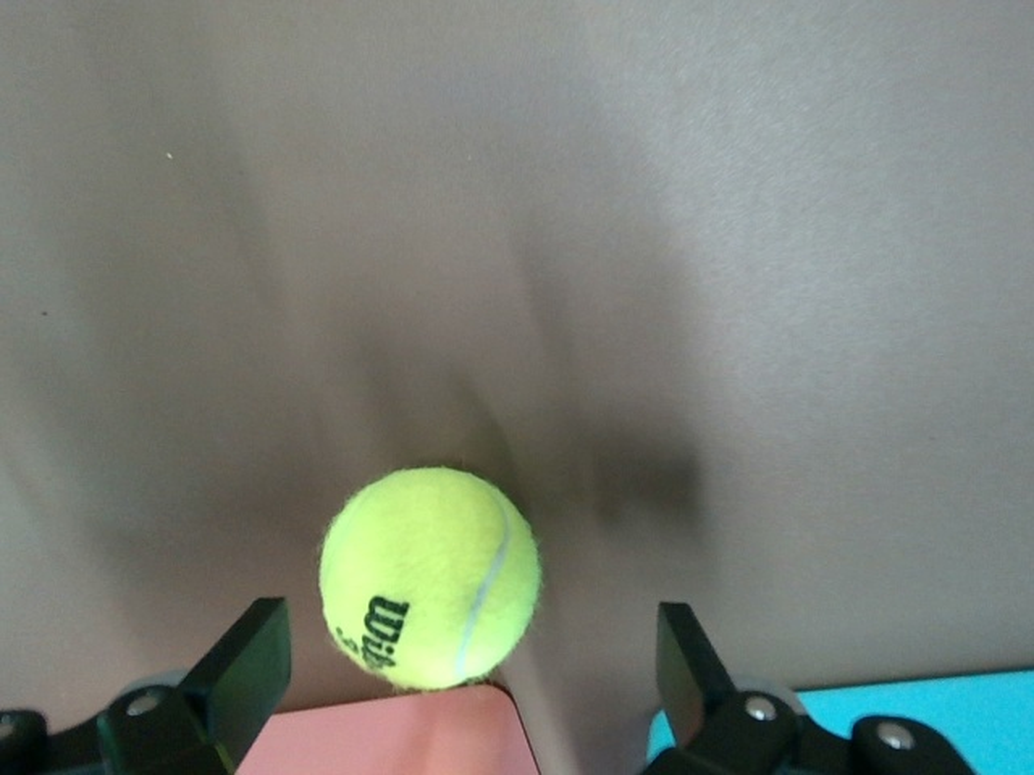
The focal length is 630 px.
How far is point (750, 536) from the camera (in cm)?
20.9
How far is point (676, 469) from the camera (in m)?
0.208
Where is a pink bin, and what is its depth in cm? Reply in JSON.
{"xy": [404, 740], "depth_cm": 21.4}
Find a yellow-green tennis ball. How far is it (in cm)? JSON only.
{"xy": [430, 573], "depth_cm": 16.7}
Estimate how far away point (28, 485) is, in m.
0.259
